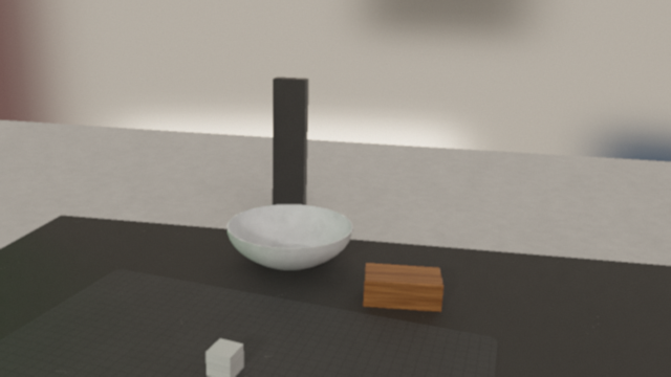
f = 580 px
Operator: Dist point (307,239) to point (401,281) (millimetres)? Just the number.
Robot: 187
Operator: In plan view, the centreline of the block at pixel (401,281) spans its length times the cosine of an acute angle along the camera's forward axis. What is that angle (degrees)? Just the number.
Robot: 86
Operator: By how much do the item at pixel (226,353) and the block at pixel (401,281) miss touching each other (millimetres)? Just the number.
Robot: 153
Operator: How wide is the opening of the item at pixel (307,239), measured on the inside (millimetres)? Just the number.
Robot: 144
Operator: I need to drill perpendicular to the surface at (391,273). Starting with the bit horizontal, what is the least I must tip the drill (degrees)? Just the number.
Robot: 90
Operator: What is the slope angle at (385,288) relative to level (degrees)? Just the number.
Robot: 90
